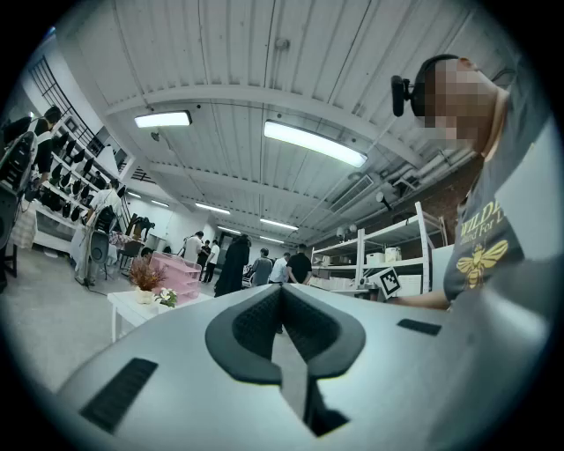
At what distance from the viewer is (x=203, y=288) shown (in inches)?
140.39

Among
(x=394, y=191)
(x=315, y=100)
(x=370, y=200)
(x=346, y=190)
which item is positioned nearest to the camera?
(x=315, y=100)

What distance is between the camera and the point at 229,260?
7.277 feet

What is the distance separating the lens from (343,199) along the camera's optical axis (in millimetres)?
2378

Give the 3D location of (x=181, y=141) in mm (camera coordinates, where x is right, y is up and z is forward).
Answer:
(-1898, 1570, 1983)

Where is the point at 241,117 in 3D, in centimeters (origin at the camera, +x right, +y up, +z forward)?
(-53.4, 142.8, 149.3)

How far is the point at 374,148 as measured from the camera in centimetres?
146.5

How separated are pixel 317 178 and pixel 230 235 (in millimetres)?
4690

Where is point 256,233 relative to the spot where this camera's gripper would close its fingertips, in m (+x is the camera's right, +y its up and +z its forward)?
(-0.993, -0.406, 5.192)

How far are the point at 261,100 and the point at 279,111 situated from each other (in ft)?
1.07

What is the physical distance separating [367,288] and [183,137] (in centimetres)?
311.3

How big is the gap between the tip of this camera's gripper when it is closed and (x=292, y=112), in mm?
1852

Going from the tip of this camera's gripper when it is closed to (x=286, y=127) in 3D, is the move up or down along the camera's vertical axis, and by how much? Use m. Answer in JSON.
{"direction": "up", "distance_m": 1.029}

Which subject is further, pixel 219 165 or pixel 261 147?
pixel 219 165

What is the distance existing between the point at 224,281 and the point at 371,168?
305.3 cm

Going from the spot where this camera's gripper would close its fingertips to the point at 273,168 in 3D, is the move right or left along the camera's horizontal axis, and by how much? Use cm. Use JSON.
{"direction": "left", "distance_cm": 13.4}

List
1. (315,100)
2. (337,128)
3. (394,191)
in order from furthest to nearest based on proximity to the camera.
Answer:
(394,191) > (337,128) > (315,100)

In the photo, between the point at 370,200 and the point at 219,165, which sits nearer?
the point at 370,200

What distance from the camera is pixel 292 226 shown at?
4093mm

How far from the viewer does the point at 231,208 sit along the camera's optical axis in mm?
4676

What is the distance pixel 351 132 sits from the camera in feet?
4.50

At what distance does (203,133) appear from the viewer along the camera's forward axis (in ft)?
5.88

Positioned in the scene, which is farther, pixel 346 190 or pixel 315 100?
pixel 346 190

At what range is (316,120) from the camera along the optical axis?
4.447 feet

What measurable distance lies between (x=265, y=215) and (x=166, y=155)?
340.6cm

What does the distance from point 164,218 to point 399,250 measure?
24.533 ft

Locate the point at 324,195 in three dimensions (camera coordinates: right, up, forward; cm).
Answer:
(96.4, 59.8, 278.4)
